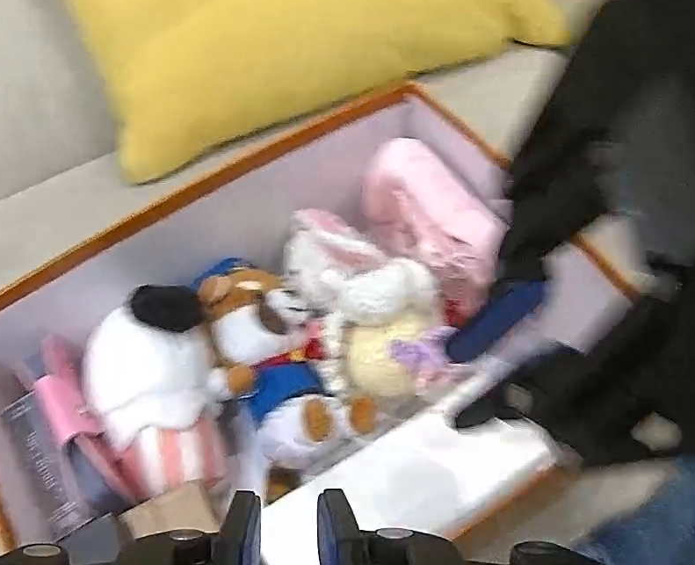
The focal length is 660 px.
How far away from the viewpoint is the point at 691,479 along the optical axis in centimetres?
35.4

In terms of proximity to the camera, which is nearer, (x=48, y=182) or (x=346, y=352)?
(x=346, y=352)

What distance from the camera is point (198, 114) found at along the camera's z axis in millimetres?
494

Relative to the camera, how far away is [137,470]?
31.6 centimetres

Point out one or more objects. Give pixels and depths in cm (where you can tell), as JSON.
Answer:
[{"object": "orange-rimmed box", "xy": [148, 221], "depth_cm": 34.3}, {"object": "pink pouch", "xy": [429, 202], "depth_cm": 37.0}, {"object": "white bunny", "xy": [360, 273], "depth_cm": 35.6}, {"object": "black ear", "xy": [168, 308], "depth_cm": 32.9}, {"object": "white flat box", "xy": [412, 476]}]

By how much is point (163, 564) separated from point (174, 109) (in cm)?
45.2

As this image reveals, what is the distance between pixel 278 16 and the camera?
49.8 centimetres

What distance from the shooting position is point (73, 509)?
301 millimetres

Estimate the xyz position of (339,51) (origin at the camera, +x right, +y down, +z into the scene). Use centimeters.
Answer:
(-0.4, -18.8, 50.8)

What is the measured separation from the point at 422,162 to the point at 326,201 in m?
0.06

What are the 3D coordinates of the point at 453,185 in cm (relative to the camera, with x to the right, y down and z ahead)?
(6.1, -5.6, 37.1)

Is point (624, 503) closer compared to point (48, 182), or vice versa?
point (624, 503)

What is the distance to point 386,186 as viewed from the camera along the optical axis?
0.38 metres

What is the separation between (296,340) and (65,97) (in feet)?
1.20

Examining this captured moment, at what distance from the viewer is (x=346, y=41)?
50.9 cm

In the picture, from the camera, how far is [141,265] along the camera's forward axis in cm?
35.2
